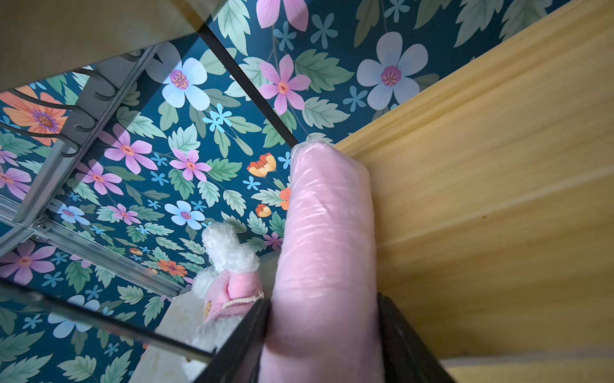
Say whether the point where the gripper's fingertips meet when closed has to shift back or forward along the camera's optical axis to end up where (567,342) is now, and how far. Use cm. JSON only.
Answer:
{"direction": "back", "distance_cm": 2.7}

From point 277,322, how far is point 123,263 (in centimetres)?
80.0

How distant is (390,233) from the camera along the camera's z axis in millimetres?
130

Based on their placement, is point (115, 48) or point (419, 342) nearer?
point (419, 342)

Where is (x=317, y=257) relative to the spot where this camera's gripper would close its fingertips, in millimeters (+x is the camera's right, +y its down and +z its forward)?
(-5, -21, 3)

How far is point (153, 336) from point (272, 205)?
367 millimetres

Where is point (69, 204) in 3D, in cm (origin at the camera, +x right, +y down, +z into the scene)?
(-57.5, 4.0, 49.9)

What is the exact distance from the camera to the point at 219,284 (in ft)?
1.204

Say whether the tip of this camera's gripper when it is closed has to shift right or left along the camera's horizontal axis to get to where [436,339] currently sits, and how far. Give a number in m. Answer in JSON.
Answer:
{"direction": "right", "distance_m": 0.043}

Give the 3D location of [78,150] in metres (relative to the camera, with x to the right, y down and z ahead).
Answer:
(-0.385, -0.054, 0.346)

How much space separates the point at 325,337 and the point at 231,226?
0.435 meters

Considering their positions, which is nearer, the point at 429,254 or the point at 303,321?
the point at 303,321

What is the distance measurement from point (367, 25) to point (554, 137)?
22.2cm

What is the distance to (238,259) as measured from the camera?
34.7 cm

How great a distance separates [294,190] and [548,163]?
12.9 centimetres

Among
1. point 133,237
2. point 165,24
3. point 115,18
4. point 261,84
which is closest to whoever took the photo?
point 115,18

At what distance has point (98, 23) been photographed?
9.7 centimetres

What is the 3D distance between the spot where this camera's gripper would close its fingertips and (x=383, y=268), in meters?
0.041

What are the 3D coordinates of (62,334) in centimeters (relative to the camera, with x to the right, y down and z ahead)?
(-62.0, 33.6, 52.3)

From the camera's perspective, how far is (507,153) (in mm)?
117

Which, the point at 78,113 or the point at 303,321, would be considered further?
the point at 78,113

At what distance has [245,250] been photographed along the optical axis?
14.14 inches

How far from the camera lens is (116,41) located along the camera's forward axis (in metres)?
0.115

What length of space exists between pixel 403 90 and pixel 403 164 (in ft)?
0.592

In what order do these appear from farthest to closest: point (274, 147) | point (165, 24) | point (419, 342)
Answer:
point (274, 147) → point (165, 24) → point (419, 342)

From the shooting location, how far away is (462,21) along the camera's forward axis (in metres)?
0.245

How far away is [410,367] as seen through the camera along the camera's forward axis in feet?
0.199
